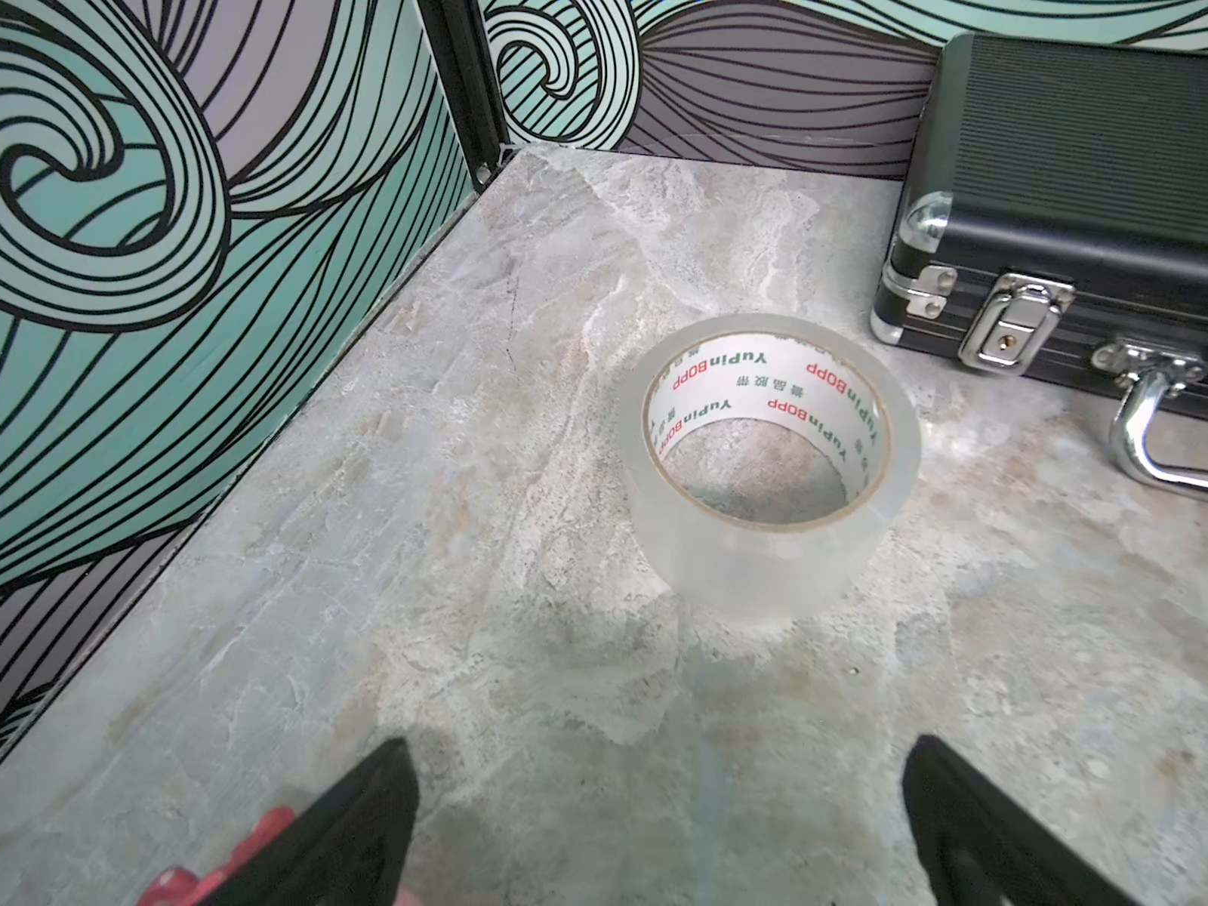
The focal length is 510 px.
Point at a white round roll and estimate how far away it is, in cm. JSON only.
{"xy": [741, 366], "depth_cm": 20.0}
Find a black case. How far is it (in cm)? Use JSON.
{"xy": [1184, 183], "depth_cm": 19.9}
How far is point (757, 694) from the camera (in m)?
0.16
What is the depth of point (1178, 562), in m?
0.18
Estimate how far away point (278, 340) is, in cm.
29.3
